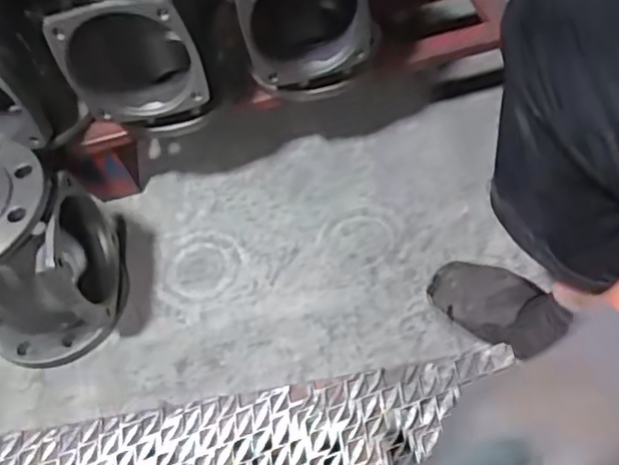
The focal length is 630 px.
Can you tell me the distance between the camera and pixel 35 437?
1.892ft

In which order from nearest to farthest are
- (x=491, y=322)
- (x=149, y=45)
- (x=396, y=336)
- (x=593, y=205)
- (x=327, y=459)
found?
1. (x=593, y=205)
2. (x=327, y=459)
3. (x=491, y=322)
4. (x=396, y=336)
5. (x=149, y=45)

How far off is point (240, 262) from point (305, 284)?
10.3 cm

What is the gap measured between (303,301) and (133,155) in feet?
1.094

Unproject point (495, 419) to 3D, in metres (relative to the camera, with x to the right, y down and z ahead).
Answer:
(0.086, 0.086, 0.275)

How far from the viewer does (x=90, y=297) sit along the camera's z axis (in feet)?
2.789

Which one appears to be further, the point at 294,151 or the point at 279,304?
the point at 294,151

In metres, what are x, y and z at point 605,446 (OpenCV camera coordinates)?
(0.127, 0.092, 0.250)

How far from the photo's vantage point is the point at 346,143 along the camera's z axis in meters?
1.025

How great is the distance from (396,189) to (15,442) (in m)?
0.594

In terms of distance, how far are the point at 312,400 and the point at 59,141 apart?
524 mm

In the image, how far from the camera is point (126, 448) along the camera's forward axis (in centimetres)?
55.8

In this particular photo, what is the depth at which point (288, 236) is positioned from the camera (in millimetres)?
937

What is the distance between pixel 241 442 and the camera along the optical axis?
54.6 centimetres

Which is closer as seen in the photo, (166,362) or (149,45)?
(166,362)

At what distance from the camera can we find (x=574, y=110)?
411 millimetres

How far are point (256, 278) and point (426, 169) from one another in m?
0.303

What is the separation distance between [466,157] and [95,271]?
1.781 ft

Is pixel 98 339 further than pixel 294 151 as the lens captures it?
No

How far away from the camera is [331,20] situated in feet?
2.984

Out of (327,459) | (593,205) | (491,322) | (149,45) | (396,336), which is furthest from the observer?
(149,45)

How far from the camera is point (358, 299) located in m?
0.847

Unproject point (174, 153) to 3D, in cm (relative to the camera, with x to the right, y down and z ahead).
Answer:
(-21.1, -12.1, 106.3)
